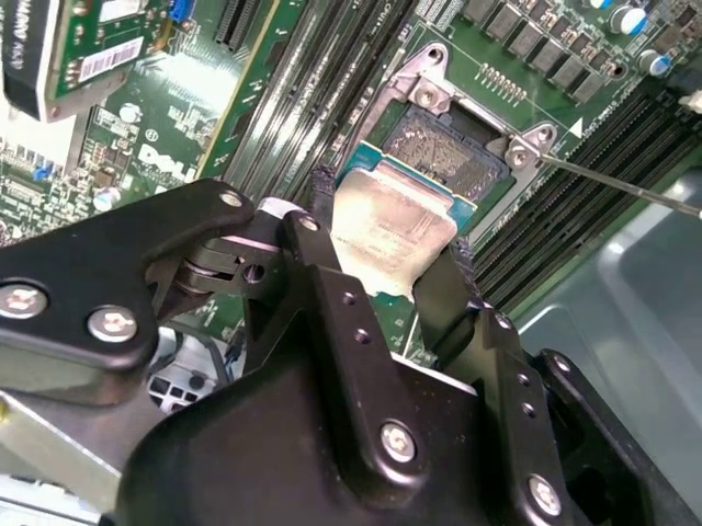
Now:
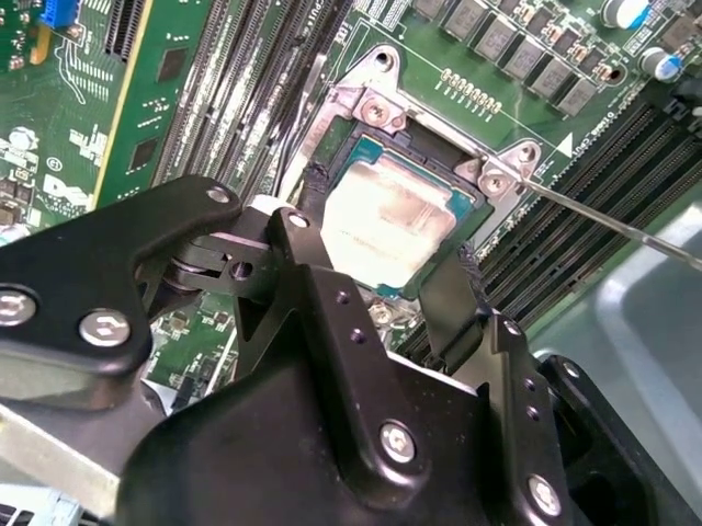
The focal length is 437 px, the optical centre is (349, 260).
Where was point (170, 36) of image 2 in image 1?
[278, 31]
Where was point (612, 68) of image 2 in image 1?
[616, 65]
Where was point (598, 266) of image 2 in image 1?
[599, 232]
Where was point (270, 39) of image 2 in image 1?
[347, 36]
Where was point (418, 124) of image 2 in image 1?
[460, 107]
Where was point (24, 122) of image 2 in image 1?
[133, 99]
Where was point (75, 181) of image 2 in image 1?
[166, 150]
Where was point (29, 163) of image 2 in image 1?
[130, 134]
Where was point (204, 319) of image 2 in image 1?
hidden
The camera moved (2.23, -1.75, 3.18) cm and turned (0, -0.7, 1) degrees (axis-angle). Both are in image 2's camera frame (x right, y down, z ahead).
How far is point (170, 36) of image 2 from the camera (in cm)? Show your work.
Same point in image 1: (278, 31)
Lens distortion: small
With the camera's turn undone = (278, 31) rotated by (0, 0.7, -1) degrees = (279, 33)
Disparity in x = 279 - 170 = 109 px
Pixels from centre = 279 - 349 = -70 px
Depth = (focal length × move right - pixels from centre × move ahead) / disparity = (437 × 2.23 - (-70) × 3.18) / 109 = (974.51 - (-222.6)) / 109 = 1197.11 / 109 = 11.0 cm
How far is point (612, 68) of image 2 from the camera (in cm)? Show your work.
Same point in image 1: (616, 65)
Lens distortion: small
With the camera's turn undone = (616, 65) rotated by (0, 0.7, -1) degrees = (620, 59)
Disparity in y = 59 - 68 = -9 px, too small to triangulate
Estimated depth ≈ 12.7 cm
